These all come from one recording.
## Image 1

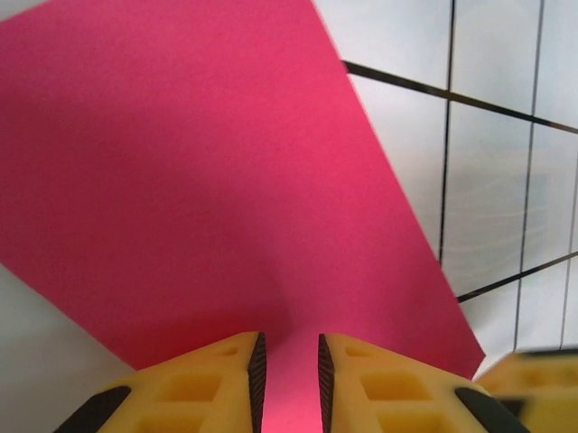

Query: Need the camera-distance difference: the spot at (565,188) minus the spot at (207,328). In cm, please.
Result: roughly 17.4 cm
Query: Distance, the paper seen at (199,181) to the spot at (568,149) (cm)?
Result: roughly 29.6 cm
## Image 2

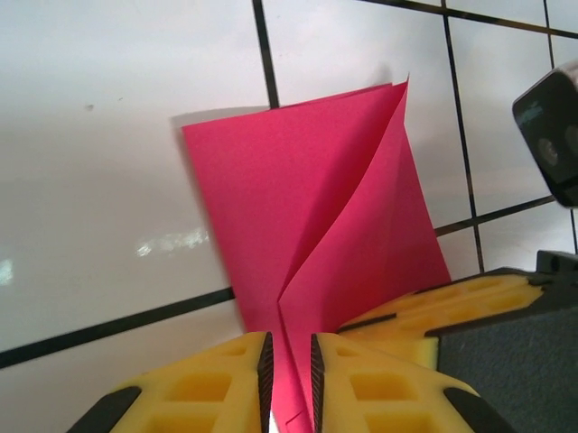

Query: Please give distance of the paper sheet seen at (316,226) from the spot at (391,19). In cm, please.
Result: roughly 9.5 cm
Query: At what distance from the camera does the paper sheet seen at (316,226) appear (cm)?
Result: roughly 12.3 cm
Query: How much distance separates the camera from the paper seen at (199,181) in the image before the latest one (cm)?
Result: roughly 9.0 cm
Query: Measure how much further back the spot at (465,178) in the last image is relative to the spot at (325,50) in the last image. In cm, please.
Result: roughly 3.9 cm
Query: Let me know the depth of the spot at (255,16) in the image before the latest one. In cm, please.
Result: roughly 9.5 cm
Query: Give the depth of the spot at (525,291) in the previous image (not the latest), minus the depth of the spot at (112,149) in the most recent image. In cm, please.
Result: 14.7 cm
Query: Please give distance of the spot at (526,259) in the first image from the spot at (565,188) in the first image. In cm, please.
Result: roughly 7.8 cm
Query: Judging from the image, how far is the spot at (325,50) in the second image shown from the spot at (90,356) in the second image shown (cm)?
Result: roughly 12.3 cm
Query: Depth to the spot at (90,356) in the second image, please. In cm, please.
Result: roughly 8.9 cm
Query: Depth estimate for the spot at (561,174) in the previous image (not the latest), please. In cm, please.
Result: roughly 26.2 cm
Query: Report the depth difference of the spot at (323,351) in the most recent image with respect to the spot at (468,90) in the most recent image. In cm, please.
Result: roughly -9.5 cm
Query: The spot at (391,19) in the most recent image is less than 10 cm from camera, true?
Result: no
